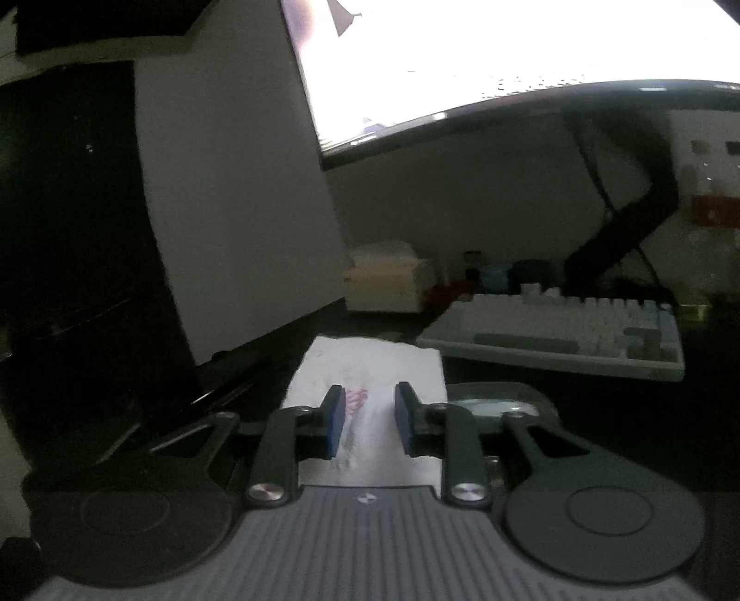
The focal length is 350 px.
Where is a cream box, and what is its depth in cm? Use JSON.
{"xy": [389, 282], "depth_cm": 55.2}
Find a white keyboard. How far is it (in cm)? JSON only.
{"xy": [569, 333], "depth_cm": 31.5}
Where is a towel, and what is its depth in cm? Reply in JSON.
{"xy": [370, 370], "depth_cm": 14.2}
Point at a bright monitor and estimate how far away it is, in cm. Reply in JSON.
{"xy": [509, 56], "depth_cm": 25.4}
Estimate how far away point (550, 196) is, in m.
0.495
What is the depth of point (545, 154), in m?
0.474
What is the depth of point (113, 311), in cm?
96.2
